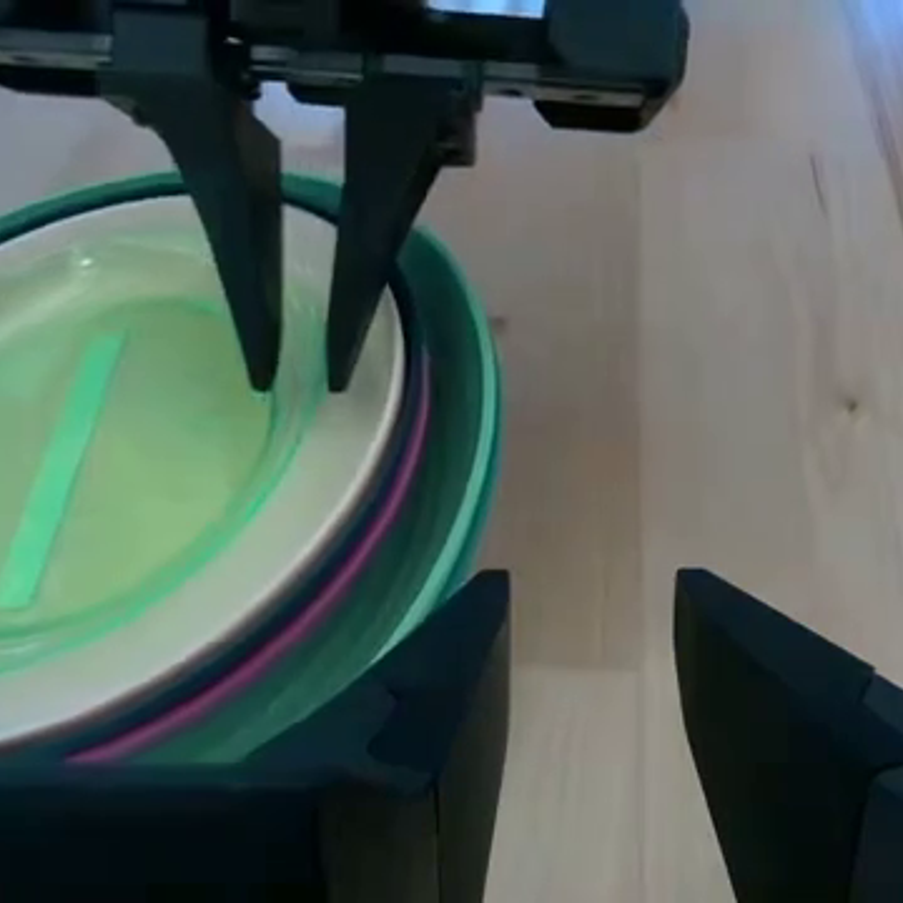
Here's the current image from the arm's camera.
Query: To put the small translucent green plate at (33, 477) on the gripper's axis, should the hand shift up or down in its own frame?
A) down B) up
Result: A
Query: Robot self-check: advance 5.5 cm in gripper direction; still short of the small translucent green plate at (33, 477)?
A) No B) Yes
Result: B
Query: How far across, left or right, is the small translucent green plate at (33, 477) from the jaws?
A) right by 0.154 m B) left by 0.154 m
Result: B
